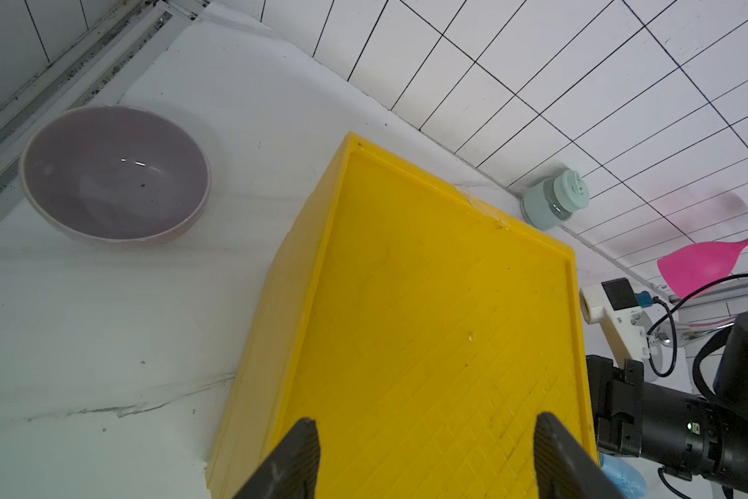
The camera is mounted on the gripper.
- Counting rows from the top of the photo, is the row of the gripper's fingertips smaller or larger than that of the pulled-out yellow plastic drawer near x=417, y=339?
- Larger.
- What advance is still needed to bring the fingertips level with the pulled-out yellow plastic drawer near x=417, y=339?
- 2.9 in.
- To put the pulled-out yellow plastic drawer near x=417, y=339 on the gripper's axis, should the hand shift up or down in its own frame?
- Down.
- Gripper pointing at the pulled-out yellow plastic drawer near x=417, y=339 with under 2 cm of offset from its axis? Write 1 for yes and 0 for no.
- 0
